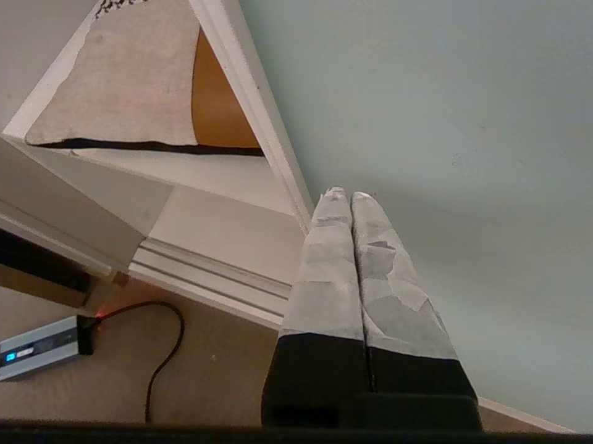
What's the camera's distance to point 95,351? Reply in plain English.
That's 1.002 m.

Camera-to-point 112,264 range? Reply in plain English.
I'd estimate 0.977 m.

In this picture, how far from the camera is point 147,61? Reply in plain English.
About 0.464 m.

